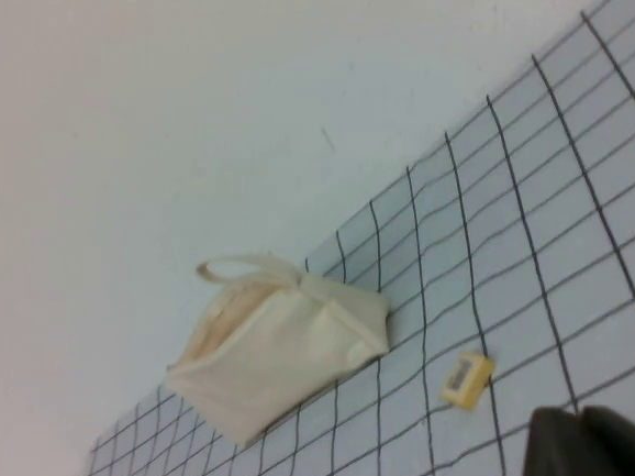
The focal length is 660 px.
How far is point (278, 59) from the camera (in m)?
0.592
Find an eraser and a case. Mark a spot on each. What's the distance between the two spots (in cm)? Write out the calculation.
Eraser: at (466, 380), depth ≈ 42.0 cm
Case: at (279, 357), depth ≈ 51.9 cm
Difference in the image plane ≈ 12.2 cm
Depth difference = 51.9 − 42.0 = 9.9 cm
Total distance = √(difference in the image plane² + depth difference²) = √(12.2² + 9.9²) = 15.7 cm
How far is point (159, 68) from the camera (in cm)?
59.8
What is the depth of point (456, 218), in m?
0.550
